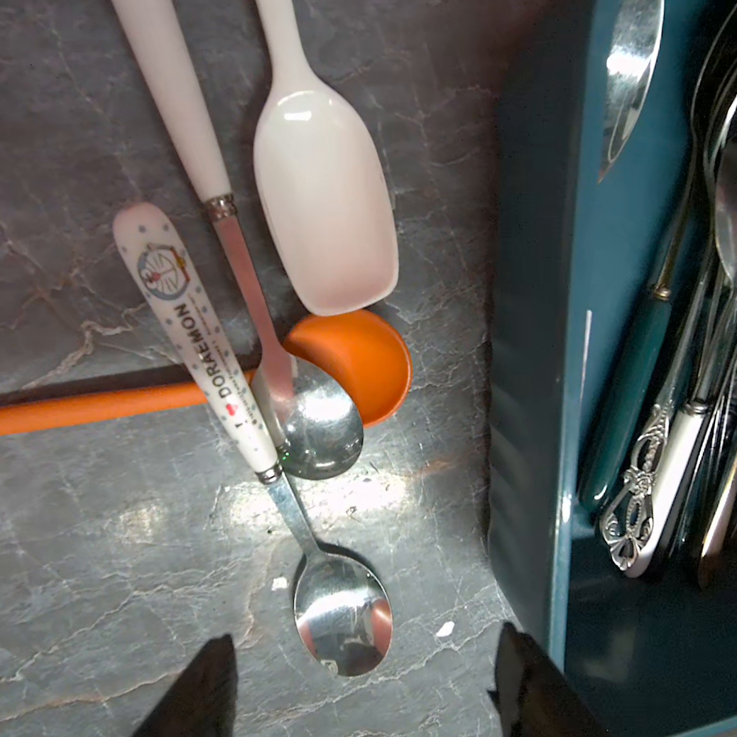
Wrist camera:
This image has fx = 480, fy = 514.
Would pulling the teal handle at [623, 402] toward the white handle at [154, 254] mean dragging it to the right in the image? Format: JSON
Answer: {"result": "no"}
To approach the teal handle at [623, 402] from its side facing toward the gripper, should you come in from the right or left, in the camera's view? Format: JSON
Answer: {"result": "left"}
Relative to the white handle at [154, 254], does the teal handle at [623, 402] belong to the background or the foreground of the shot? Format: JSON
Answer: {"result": "the background"}
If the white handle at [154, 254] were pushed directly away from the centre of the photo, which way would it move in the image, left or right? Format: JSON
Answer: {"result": "left"}
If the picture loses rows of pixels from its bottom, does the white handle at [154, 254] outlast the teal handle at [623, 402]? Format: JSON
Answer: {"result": "yes"}
